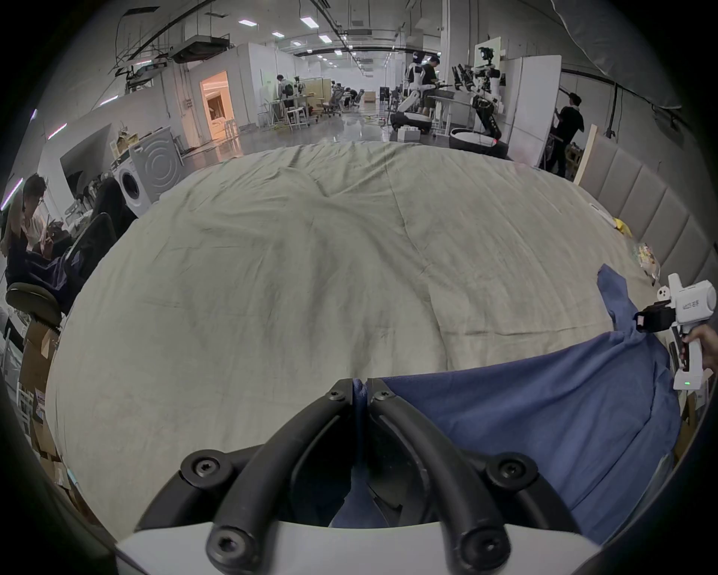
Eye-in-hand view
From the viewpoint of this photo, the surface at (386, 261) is 25.5 cm away.
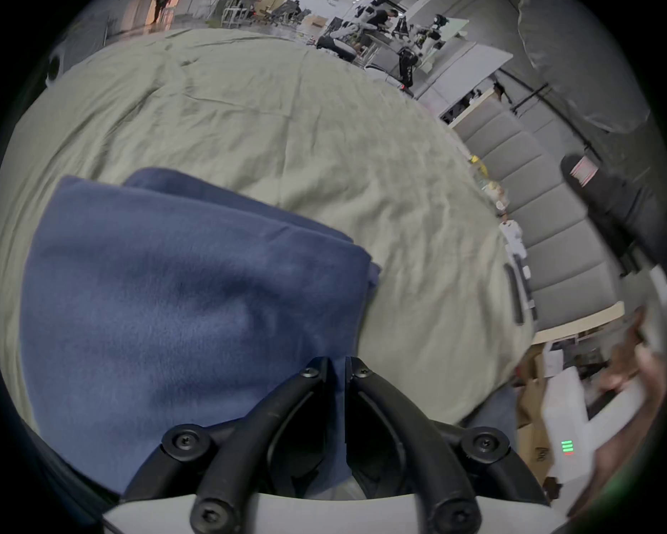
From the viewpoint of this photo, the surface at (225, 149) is 15.3 cm away.
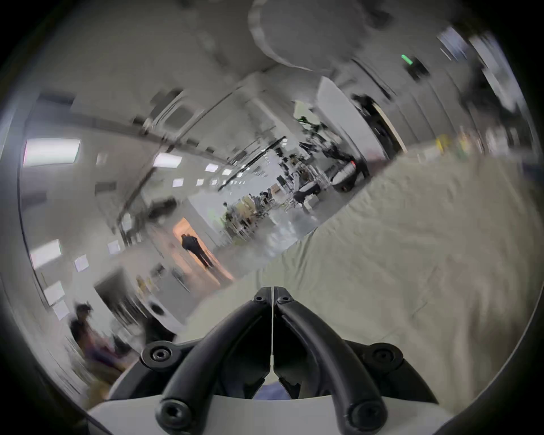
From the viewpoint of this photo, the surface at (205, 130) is 592.7 cm away.
